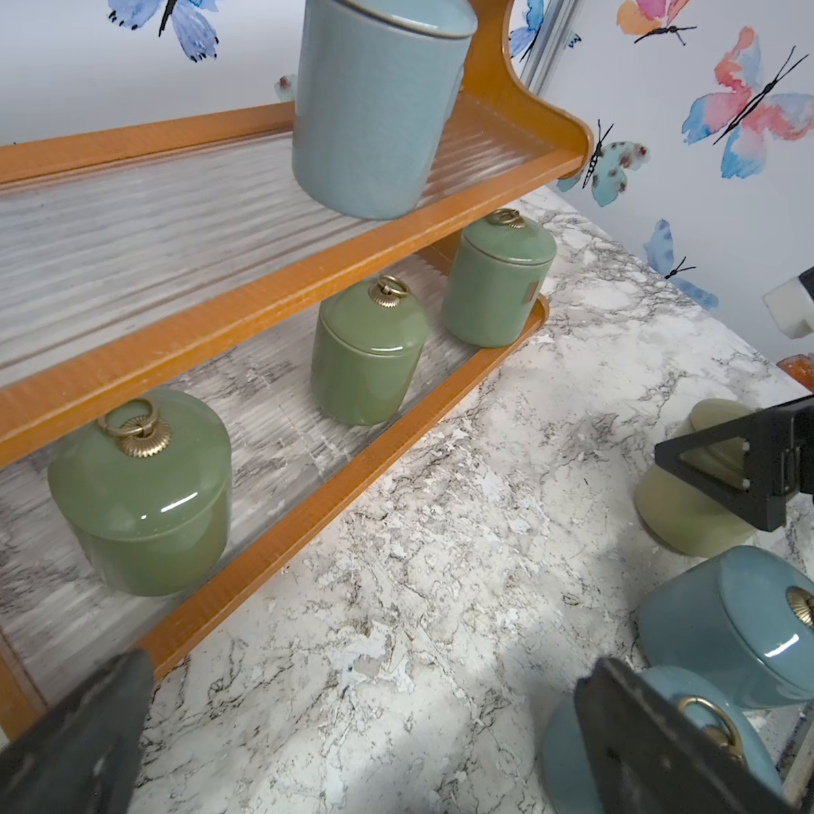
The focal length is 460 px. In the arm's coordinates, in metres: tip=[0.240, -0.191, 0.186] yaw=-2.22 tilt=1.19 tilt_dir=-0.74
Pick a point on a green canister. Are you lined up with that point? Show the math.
Green canister: at (139, 473)
Going straight down, the gripper lands at: (285, 768)
Gap right in the image ≈ -0.078 m
Gap up in the image ≈ 0.081 m
Image right, in the arm's axes = (cos(yaw), sin(yaw)) = (cos(-2.22), sin(-2.22)) = (-0.605, -0.797)
Image up, in the arm's axes = (-sin(yaw), cos(yaw)) = (0.797, -0.605)
Move = gap right × image right + gap up × image up = -0.078 × (-0.605, -0.797) + 0.081 × (0.797, -0.605) = (0.112, 0.013) m
Goal = tip + move = (0.240, -0.191) + (0.112, 0.013) = (0.352, -0.178) m
Length of the move = √(0.112² + 0.013²) = 0.113 m
Lined up (within 0.02 m)? 0.113 ≥ 0.02, so no
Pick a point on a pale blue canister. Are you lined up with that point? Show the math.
Pale blue canister: at (704, 705)
Going straight down, the gripper lands at: (285, 768)
Gap right in the image ≈ 0.174 m
Gap up in the image ≈ 0.016 m
Image right, in the arm's axes = (cos(yaw), sin(yaw)) = (cos(-2.22), sin(-2.22)) = (-0.605, -0.797)
Image up, in the arm's axes = (-sin(yaw), cos(yaw)) = (0.797, -0.605)
Move = gap right × image right + gap up × image up = 0.174 × (-0.605, -0.797) + 0.016 × (0.797, -0.605) = (-0.093, -0.148) m
Goal = tip + move = (0.240, -0.191) + (-0.093, -0.148) = (0.147, -0.339) m
Length of the move = √((-0.093)² + (-0.148)²) = 0.175 m
Lined up (within 0.02 m)? 0.175 ≥ 0.02, so no
